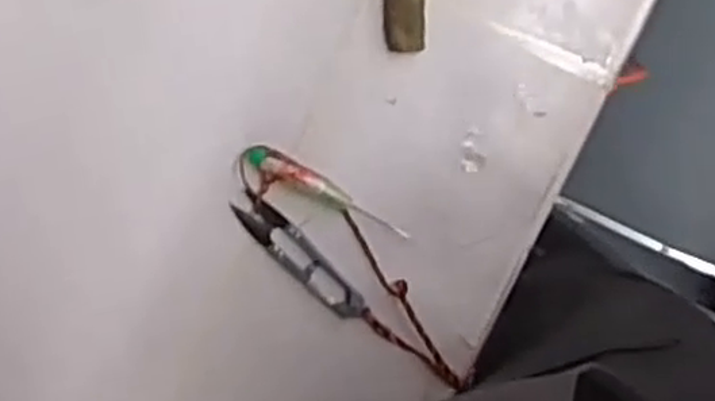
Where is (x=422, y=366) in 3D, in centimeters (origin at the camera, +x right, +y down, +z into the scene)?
(4.1, 10.5, 60.9)

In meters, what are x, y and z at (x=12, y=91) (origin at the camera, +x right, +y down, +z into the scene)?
(-0.217, -0.069, 0.594)

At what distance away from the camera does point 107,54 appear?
588 mm

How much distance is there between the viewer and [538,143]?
596mm

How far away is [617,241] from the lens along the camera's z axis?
1.380 meters

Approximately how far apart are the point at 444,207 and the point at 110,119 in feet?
0.714

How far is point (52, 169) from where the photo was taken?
1.984 feet

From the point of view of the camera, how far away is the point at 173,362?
61.3 centimetres

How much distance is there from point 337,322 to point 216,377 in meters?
0.086

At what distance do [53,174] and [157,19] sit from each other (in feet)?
0.399

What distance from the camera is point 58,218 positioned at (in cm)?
61.1

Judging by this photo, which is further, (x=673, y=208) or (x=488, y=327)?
(x=673, y=208)

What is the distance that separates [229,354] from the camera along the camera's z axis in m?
0.610

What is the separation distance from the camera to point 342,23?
1.893 feet

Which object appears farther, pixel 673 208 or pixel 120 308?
pixel 673 208

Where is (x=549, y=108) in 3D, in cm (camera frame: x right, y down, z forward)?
(11.8, -5.7, 59.1)

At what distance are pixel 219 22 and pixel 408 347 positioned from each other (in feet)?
0.770

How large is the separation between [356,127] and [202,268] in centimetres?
13.3

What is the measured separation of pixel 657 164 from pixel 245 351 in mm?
867

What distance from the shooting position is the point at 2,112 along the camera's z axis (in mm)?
597
